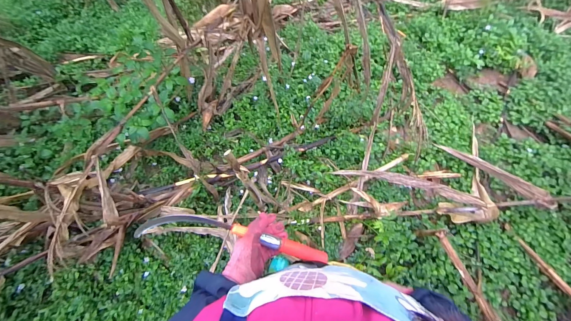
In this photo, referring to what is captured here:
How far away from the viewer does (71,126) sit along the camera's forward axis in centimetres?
145.3

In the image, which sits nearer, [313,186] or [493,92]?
[313,186]

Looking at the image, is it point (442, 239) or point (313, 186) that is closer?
point (442, 239)

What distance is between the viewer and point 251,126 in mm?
1524

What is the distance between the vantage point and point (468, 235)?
4.034 feet

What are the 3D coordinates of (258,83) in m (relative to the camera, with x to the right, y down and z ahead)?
(-0.147, -0.425, 1.507)

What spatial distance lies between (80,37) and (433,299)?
240.2 centimetres

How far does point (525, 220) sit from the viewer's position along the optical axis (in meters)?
1.251

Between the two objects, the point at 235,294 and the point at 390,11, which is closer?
the point at 235,294

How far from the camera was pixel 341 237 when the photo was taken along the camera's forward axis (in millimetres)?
1254

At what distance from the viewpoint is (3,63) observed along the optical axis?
132.9 centimetres

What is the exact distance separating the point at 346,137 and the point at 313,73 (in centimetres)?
51.1

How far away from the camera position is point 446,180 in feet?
4.537

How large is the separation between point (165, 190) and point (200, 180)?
20.1 cm

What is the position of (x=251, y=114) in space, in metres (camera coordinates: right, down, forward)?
(-0.192, -0.260, 1.550)

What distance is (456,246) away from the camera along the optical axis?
121.8cm

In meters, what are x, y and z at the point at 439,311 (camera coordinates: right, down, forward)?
(0.264, 0.259, 0.467)

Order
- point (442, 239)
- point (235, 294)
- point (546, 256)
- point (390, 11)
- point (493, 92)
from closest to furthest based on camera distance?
point (235, 294), point (442, 239), point (546, 256), point (493, 92), point (390, 11)

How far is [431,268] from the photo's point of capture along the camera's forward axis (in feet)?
3.746

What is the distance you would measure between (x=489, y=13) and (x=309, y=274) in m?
2.193

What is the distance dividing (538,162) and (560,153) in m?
0.151

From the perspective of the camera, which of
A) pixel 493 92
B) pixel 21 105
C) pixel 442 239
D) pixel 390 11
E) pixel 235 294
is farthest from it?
pixel 390 11

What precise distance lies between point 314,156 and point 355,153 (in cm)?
21.2
